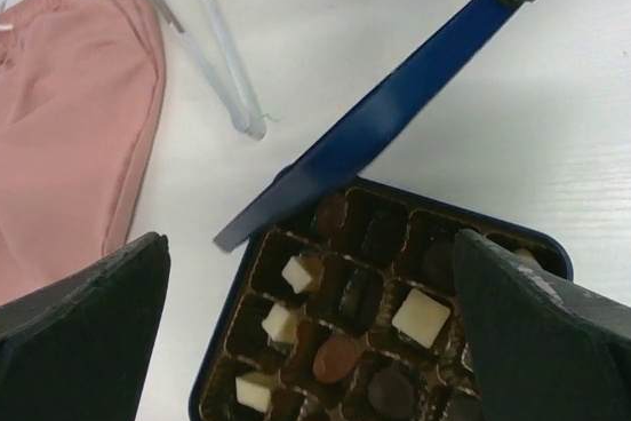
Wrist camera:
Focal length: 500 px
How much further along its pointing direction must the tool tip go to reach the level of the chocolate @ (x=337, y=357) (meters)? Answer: 0.029
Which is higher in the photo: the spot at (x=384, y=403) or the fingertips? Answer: the fingertips
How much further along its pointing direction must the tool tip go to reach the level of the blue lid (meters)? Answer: 0.007
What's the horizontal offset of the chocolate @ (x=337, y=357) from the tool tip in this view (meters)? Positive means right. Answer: 0.015
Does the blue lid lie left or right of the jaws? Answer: right
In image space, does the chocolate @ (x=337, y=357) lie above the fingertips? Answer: no
